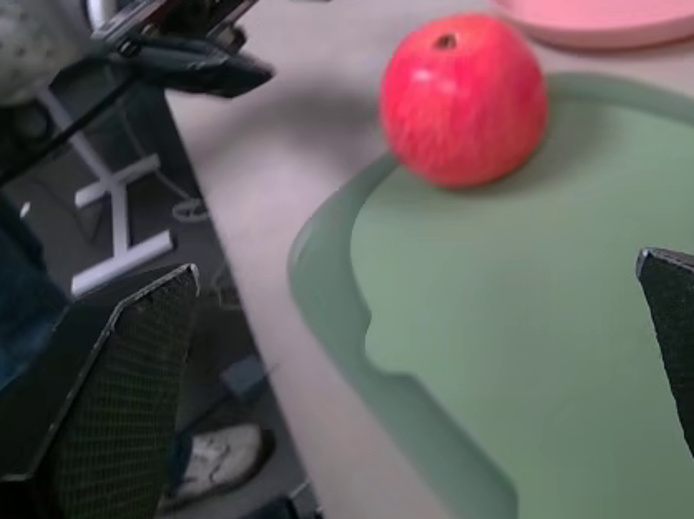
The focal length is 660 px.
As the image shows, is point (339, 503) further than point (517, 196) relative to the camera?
No

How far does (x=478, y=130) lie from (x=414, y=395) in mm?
113

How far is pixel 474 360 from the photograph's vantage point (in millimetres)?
249

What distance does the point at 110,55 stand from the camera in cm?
33.5

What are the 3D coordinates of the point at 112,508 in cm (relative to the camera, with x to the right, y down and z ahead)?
(-2.5, 2.6, 7.0)

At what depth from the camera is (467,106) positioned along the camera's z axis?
27.1cm

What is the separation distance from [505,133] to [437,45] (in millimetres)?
50

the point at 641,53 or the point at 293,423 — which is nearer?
the point at 293,423

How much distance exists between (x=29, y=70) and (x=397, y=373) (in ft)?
0.868

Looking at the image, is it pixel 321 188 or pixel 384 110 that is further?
pixel 321 188

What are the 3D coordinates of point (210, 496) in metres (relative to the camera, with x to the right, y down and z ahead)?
(-0.238, 0.412, 1.147)

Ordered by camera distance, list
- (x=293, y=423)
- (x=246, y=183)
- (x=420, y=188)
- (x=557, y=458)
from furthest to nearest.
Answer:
(x=246, y=183) > (x=420, y=188) > (x=293, y=423) > (x=557, y=458)

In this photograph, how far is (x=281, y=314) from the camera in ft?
1.016

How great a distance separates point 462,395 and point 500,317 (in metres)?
0.037

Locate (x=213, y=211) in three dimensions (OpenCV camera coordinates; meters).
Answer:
(-0.079, -0.029, 0.390)

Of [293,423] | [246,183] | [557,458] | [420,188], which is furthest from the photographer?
[246,183]

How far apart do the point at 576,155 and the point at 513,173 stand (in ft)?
0.098

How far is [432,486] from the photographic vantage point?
226mm

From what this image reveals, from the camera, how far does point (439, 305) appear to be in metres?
0.273

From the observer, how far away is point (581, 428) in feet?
0.707

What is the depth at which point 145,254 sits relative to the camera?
5.447 ft

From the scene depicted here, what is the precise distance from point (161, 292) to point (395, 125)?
0.701 ft

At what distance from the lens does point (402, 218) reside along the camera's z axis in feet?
1.041
